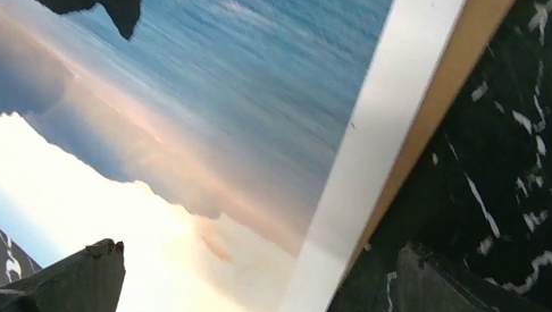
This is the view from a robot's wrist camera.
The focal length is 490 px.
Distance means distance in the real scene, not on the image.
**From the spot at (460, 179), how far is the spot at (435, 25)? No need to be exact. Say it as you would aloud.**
forty-one millimetres

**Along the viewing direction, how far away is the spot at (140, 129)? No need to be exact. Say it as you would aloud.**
two hundred five millimetres

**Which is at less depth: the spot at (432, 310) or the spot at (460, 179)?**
the spot at (432, 310)

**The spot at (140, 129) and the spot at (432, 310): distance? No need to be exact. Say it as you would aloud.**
one hundred thirty-nine millimetres

